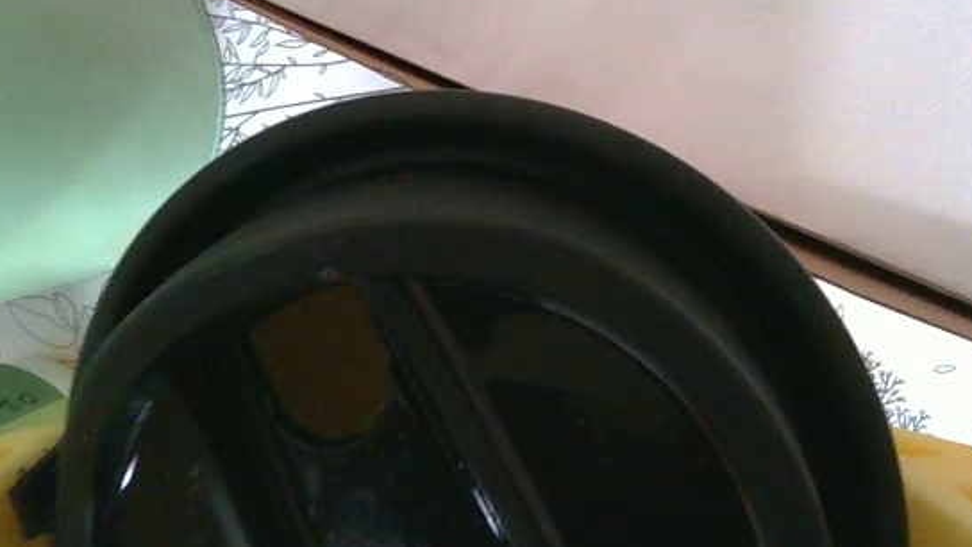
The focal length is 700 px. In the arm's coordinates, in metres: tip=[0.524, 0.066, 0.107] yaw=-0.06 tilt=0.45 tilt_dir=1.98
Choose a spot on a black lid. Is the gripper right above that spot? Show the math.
Black lid: pixel (463, 383)
Spot straight below the gripper: (441, 451)
Gap right in the image: about 0.009 m
Gap up in the image: about 0.021 m
Image right, in the arm's axes = (cos(yaw), sin(yaw)) = (cos(-0.06), sin(-0.06)) = (0.998, -0.060)
Image up, in the arm's axes = (-sin(yaw), cos(yaw)) = (0.060, 0.998)
Move = gap right * image right + gap up * image up = 0.009 * (0.998, -0.060) + 0.021 * (0.060, 0.998) = (0.010, 0.020) m
Goal = tip + move = (0.524, 0.066) + (0.010, 0.020) = (0.534, 0.086) m
Distance to move = sqrt(0.010^2 + 0.020^2) = 0.022 m
Lined up (within 0.02 m)? 0.022 >= 0.02, so no
